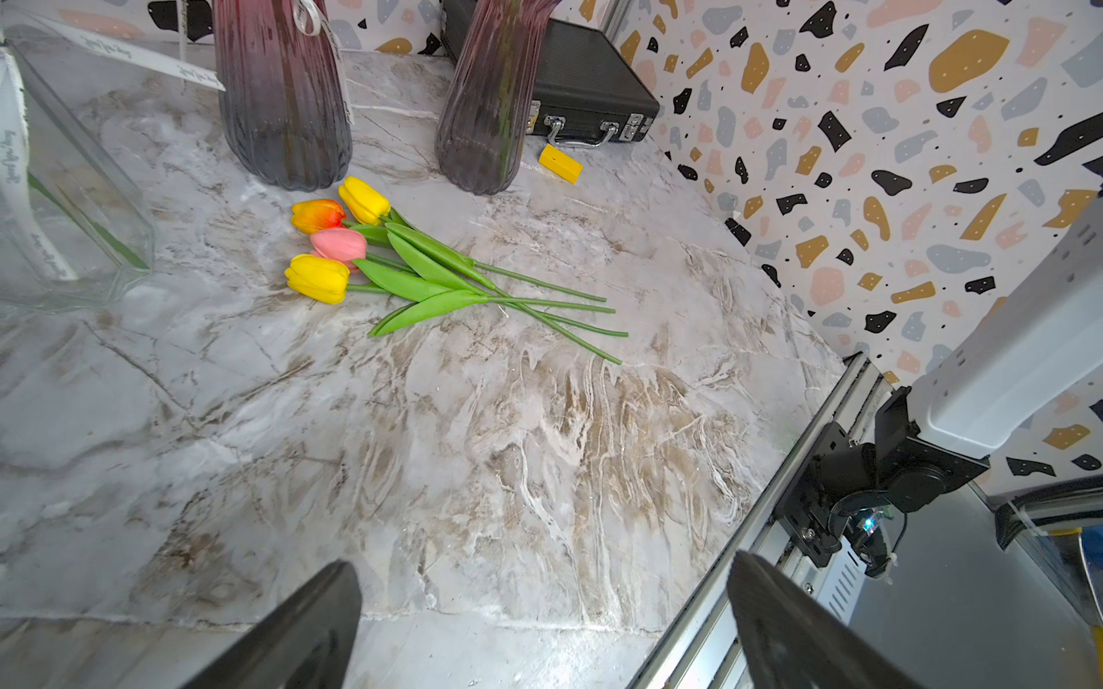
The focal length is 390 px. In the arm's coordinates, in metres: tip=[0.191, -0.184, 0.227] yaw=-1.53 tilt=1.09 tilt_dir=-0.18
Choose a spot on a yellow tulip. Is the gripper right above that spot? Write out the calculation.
Yellow tulip: pixel (316, 276)
Spot straight below the gripper: (420, 608)
Error right in the picture ≈ -0.122 m
Error up in the picture ≈ 0.210 m
Picture right, in the arm's axes = (cos(yaw), sin(yaw)) = (cos(-1.53), sin(-1.53)) = (0.041, -0.999)
Picture up, in the arm's axes = (-sin(yaw), cos(yaw)) = (0.999, 0.041)
Move = error right × picture right + error up × picture up = -0.122 × (0.041, -0.999) + 0.210 × (0.999, 0.041) = (0.205, 0.130) m
Goal = tip + move = (0.191, -0.184) + (0.205, 0.130) = (0.396, -0.054) m
Length of the move = √(0.205² + 0.130²) = 0.243 m
Lined up (within 0.02 m)? 0.243 ≥ 0.02, so no
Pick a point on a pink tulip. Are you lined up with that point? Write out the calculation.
Pink tulip: pixel (339, 245)
Spot straight below the gripper: (420, 608)
Error right in the picture ≈ -0.112 m
Error up in the picture ≈ 0.240 m
Picture right, in the arm's axes = (cos(yaw), sin(yaw)) = (cos(-1.53), sin(-1.53)) = (0.041, -0.999)
Picture up, in the arm's axes = (-sin(yaw), cos(yaw)) = (0.999, 0.041)
Move = error right × picture right + error up × picture up = -0.112 × (0.041, -0.999) + 0.240 × (0.999, 0.041) = (0.235, 0.122) m
Goal = tip + move = (0.191, -0.184) + (0.235, 0.122) = (0.426, -0.062) m
Length of the move = √(0.235² + 0.122²) = 0.265 m
Lined up (within 0.02 m)? 0.265 ≥ 0.02, so no
